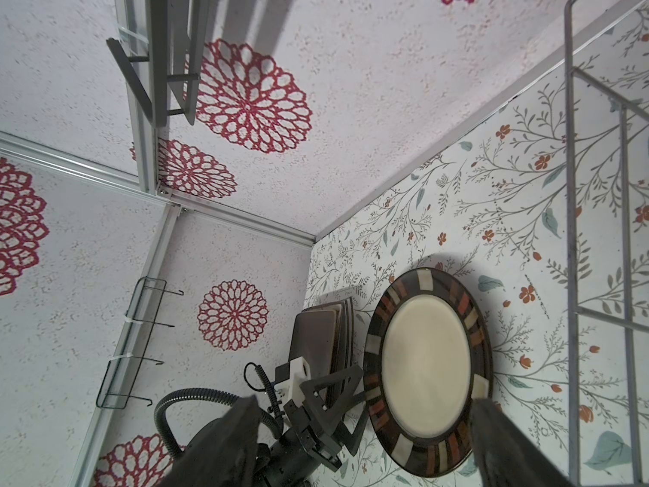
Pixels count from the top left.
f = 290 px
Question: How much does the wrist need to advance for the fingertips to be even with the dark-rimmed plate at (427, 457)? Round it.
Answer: 13 cm.

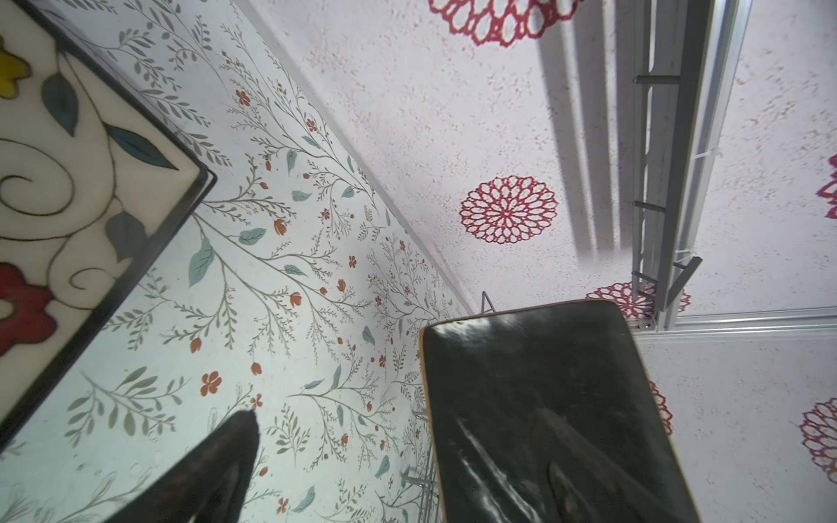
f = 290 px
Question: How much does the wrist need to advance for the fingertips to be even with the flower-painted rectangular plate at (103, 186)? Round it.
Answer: 11 cm.

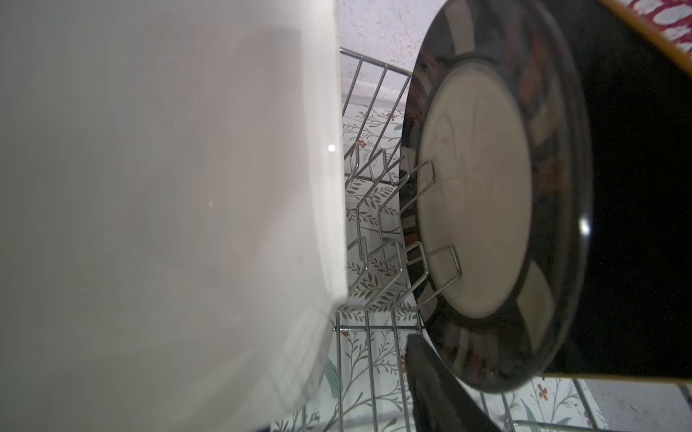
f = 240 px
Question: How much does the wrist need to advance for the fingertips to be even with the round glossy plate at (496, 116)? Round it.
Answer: 7 cm.

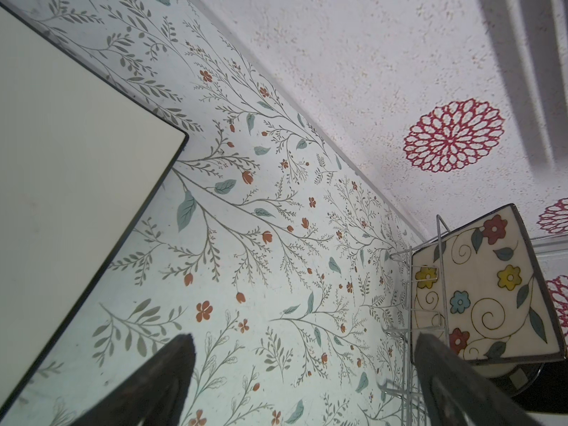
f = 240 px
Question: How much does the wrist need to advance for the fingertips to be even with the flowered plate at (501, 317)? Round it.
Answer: 16 cm.

